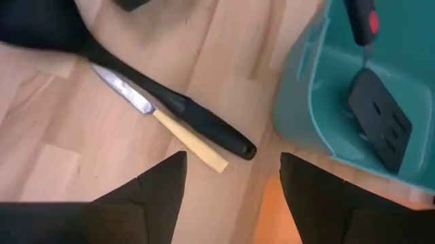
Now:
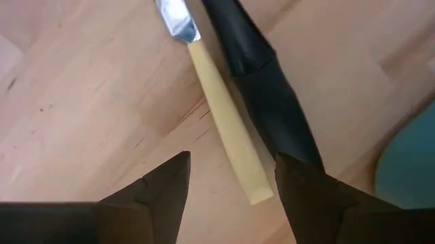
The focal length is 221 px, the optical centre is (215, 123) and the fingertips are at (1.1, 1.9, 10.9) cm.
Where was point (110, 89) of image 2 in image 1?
[127, 150]
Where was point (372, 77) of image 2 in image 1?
[245, 86]
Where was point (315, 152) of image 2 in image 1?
[240, 135]
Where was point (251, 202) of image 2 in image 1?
[218, 172]
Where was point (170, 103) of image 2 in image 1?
[157, 143]
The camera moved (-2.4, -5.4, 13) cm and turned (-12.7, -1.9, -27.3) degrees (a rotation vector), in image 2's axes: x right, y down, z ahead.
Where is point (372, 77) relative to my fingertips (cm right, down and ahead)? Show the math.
Same point in image 1: (245, 86)
Lens distortion: small
Without the rotation = (245, 86) rotated by (12.7, 1.9, 27.3) degrees = (281, 56)
Parallax in x = 281 - 372 = -91 px
Pixels from centre = 281 - 215 = 66 px
Depth = (focal length * move right - pixels from centre * move ahead) / parallax = (221 * (-2.4) - 66 * 13) / (-91) = (-530.4 - 858) / (-91) = -1388.4 / (-91) = 15.3 cm
Right of the camera = (x - centre x) * depth / focal length = (372 - 215) * 15.3 / 221 = 10.9 cm
Down from the camera = (y - centre y) * depth / focal length = (77 - 123) * 15.3 / 221 = -3.2 cm
Offset = (right, down, depth) - fingertips = (10.9, -3.2, 15.3) - (1.1, 1.9, 10.9) = (9.8, -5.1, 4.4) cm
Would closing now pinch that exact spot? no
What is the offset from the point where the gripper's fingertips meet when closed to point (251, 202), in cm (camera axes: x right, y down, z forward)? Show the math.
Same point in image 1: (218, 172)
Lens distortion: small
Without the rotation = (218, 172) rotated by (12.7, 1.9, 27.3) degrees = (214, 122)
Parallax in y = 122 - 202 = -80 px
Pixels from centre = 122 - 123 = -1 px
Depth = (focal length * move down - pixels from centre * move ahead) / parallax = (221 * (-5.4) - (-1) * 13) / (-80) = (-1193.4 - (-13)) / (-80) = -1180.4 / (-80) = 14.8 cm
Right of the camera = (x - centre x) * depth / focal length = (251 - 215) * 14.8 / 221 = 2.4 cm
Down from the camera = (y - centre y) * depth / focal length = (202 - 123) * 14.8 / 221 = 5.3 cm
Offset = (right, down, depth) - fingertips = (2.4, 5.3, 14.8) - (1.1, 1.9, 10.9) = (1.3, 3.4, 3.9) cm
Would closing now pinch that exact spot? no
